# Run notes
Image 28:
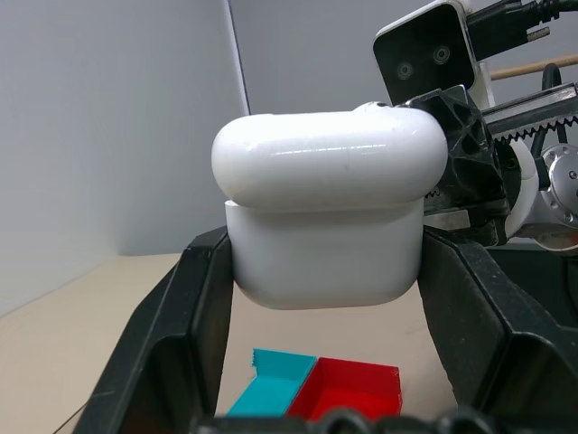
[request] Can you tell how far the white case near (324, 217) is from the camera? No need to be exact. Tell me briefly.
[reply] Around 8 centimeters.
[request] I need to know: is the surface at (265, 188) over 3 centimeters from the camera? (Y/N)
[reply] Y
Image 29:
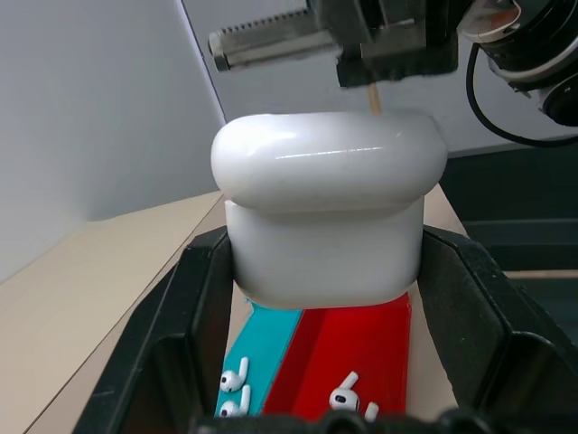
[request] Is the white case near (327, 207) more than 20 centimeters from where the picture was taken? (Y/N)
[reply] N
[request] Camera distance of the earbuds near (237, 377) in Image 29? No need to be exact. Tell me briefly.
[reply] 25 centimeters, roughly.
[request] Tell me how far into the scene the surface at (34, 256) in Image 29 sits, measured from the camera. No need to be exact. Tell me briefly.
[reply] Maybe 68 centimeters.
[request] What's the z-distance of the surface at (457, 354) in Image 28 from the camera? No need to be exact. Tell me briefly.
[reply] Roughly 7 centimeters from the viewpoint.
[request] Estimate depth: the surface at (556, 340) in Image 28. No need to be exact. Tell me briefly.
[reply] Approximately 6 centimeters.
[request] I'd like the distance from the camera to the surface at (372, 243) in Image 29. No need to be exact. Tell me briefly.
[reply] About 9 centimeters.
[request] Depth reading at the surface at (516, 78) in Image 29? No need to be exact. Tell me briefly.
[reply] Approximately 24 centimeters.
